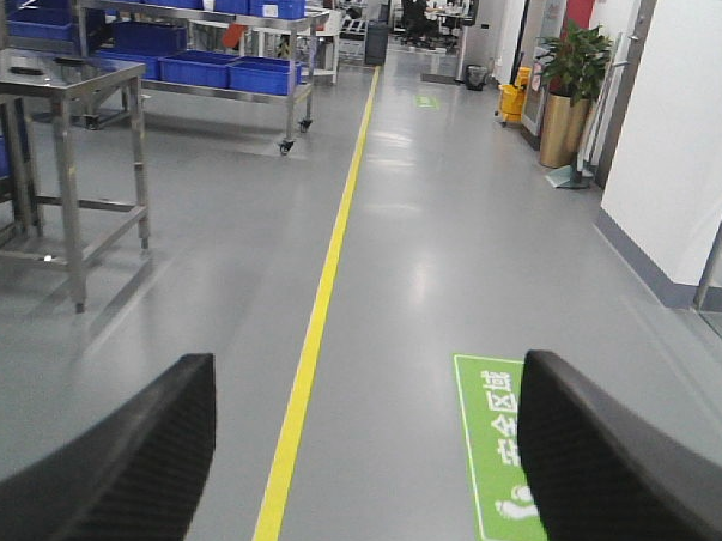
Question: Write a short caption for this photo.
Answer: Grey workshop floor with a yellow line

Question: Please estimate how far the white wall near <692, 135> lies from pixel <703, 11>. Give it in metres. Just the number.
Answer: 0.54

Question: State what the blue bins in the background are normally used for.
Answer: They are normally used for storing and carrying items.

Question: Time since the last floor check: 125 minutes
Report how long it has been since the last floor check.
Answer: It has been 125 minutes since the last floor check.

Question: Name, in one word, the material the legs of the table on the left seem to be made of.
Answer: Metal

